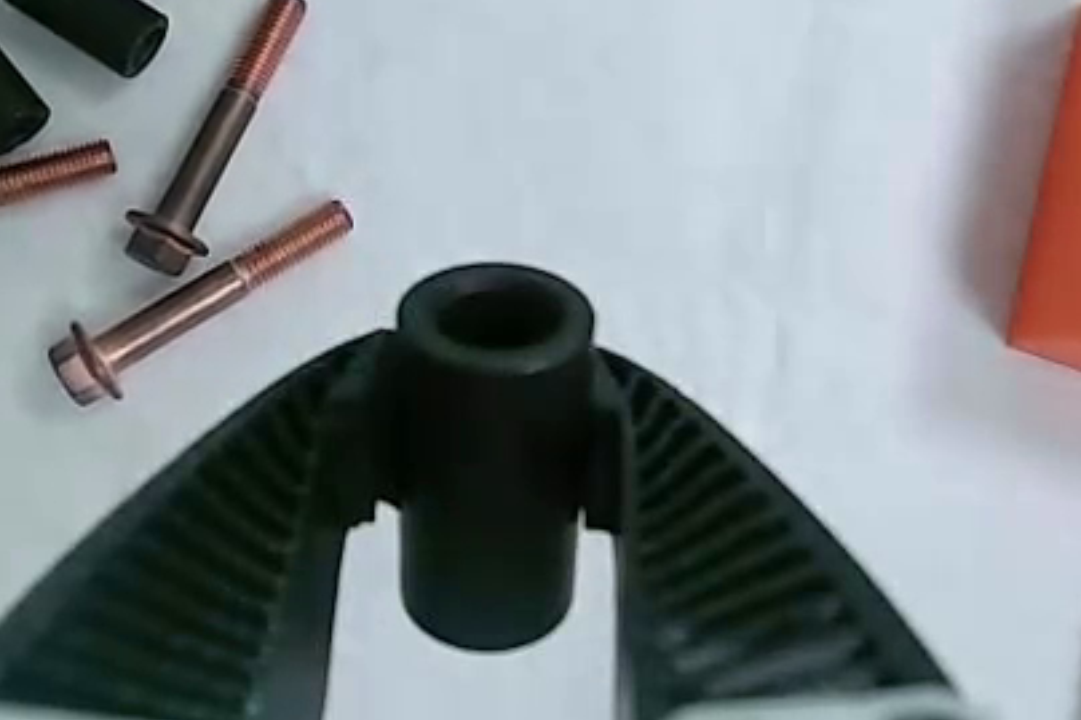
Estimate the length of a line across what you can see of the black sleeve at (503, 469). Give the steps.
Actual span ≈ 4.4 cm
Edges: (491, 262), (515, 650)
Span in pixels = √((515 - 491)² + (650 - 262)²) = 389 px
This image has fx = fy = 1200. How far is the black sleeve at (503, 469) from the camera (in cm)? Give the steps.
Distance = focal length × actual span / span in pixels = 1200 × 4.4 / 389 = 13.6 cm
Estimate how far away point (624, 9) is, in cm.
31.4
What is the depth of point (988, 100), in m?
0.324
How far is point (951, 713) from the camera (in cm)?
8.1
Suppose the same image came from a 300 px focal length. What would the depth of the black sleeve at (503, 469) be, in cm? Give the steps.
Distance = focal length × actual span / span in pixels = 300 × 4.4 / 389 = 3.4 cm
